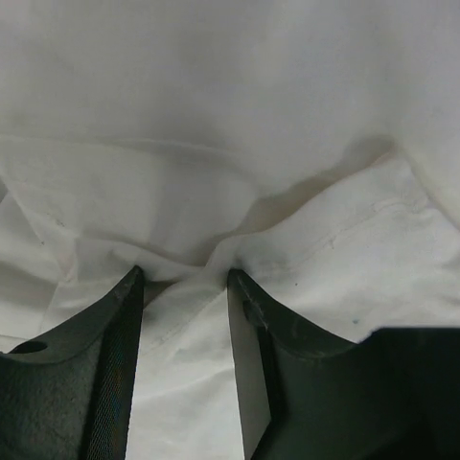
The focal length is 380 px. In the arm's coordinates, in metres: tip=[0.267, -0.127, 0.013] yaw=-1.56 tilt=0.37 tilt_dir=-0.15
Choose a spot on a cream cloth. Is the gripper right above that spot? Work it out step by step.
Cream cloth: pixel (196, 115)
Going straight down, the gripper lands at: (188, 278)
Offset right in the picture ~ 0.003 m
Offset up in the picture ~ 0.063 m
Picture right, in the arm's axes = (cos(yaw), sin(yaw)) = (cos(-1.56), sin(-1.56)) = (0.011, -1.000)
Picture up, in the arm's axes = (-sin(yaw), cos(yaw)) = (1.000, 0.011)
Move = offset right * picture right + offset up * picture up = 0.003 * (0.011, -1.000) + 0.063 * (1.000, 0.011) = (0.063, -0.002) m
New position = tip + move = (0.267, -0.127) + (0.063, -0.002) = (0.330, -0.129) m
Length of the move = sqrt(0.063**2 + (-0.002)**2) = 0.063 m
Lined up (within 0.02 m)? 0.063 >= 0.02, so no
